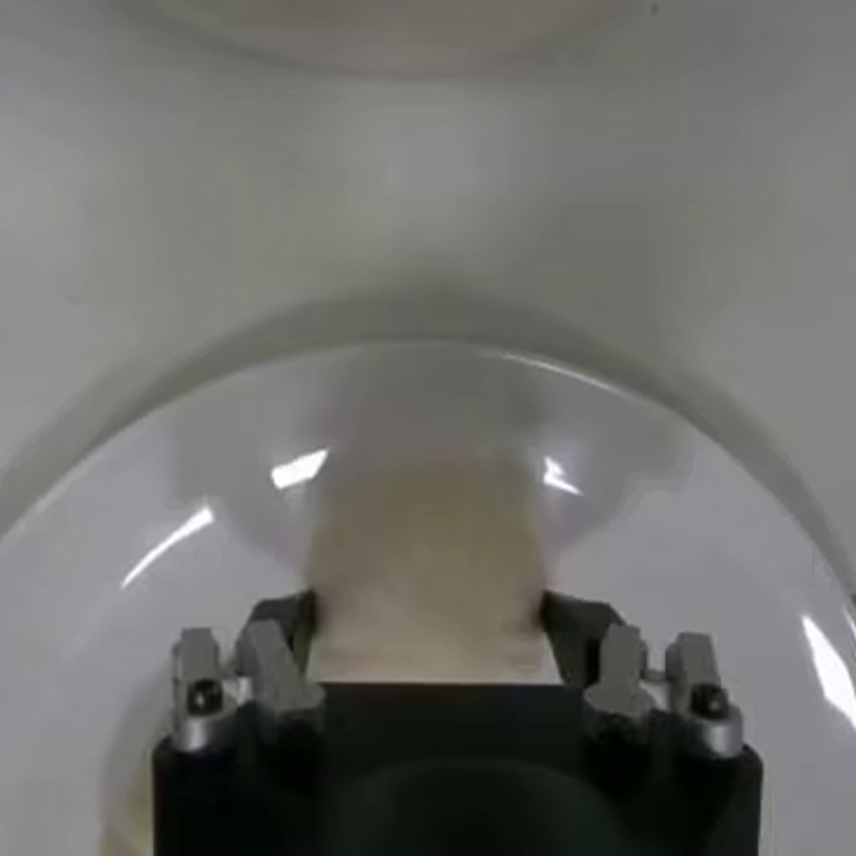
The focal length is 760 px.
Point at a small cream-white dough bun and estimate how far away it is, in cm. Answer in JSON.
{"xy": [422, 571], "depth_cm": 24.4}
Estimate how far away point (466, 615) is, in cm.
24.6
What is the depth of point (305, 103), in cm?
25.6
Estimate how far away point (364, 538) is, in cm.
24.1
